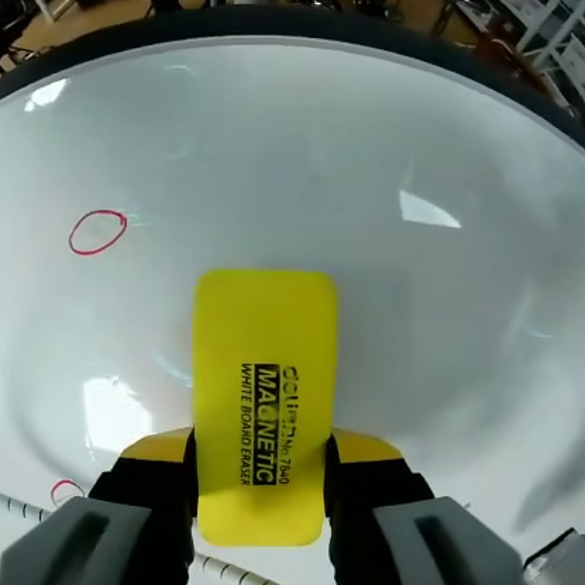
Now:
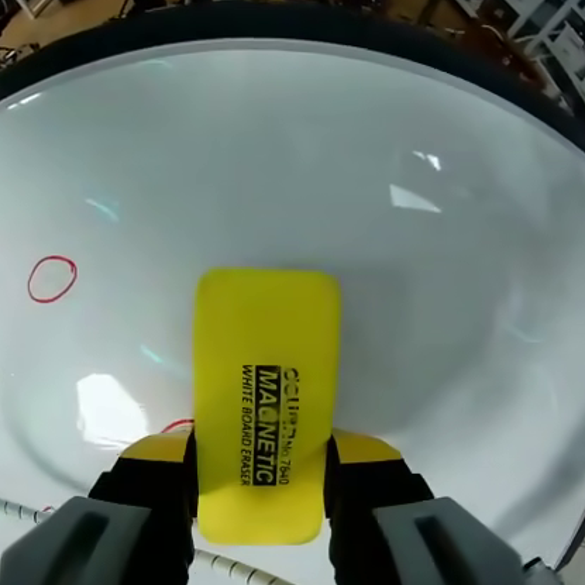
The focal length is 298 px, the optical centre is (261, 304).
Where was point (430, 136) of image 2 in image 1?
[439, 140]
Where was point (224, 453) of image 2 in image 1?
moved
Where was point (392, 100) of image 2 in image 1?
[403, 107]
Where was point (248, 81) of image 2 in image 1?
[267, 82]
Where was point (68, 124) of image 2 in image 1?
[86, 114]
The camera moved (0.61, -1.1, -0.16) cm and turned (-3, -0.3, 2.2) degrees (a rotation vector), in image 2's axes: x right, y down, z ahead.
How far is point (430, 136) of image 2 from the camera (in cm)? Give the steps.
In image 1: (439, 140)
Lens distortion: too large to triangulate
Depth by eye: about 13.0 cm
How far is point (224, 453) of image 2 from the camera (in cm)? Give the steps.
In image 1: it moved, so can't triangulate
Depth by eye: about 8.5 cm
